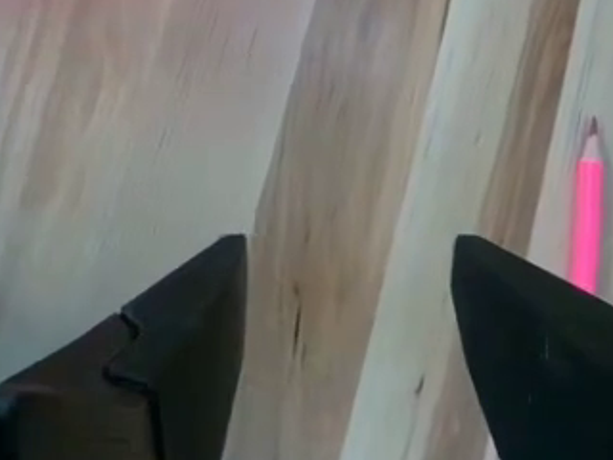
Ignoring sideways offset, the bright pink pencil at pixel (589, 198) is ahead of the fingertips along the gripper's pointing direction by 92 mm.
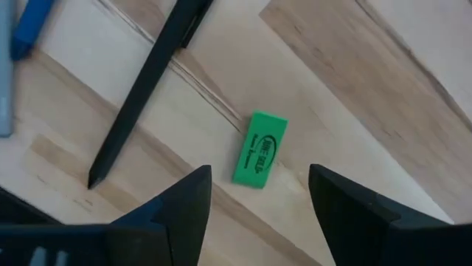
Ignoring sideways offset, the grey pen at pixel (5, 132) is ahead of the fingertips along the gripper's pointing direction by 26 mm.
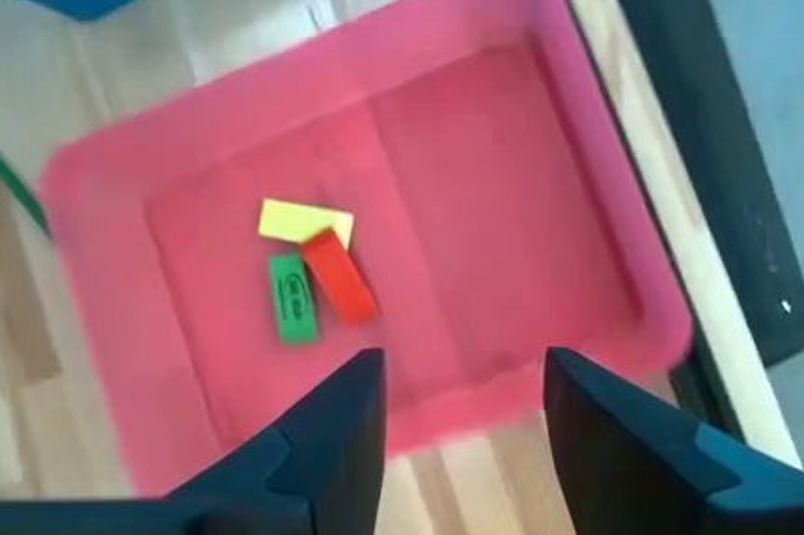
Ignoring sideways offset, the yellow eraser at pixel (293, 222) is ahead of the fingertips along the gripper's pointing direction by 216 mm.
